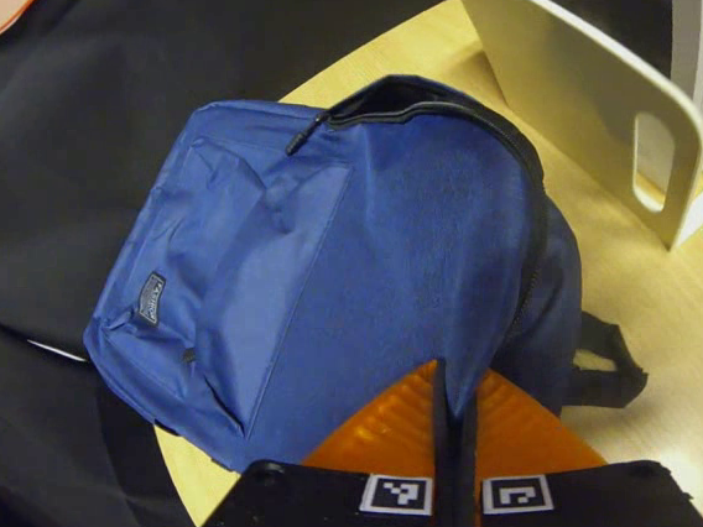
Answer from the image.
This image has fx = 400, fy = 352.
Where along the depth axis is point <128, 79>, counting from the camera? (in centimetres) 40.9 cm
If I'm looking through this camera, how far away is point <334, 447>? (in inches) 3.8 in
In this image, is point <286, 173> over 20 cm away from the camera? yes
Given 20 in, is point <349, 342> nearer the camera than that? yes
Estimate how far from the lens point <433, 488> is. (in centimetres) 7.3 cm
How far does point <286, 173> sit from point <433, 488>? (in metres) 0.262 m
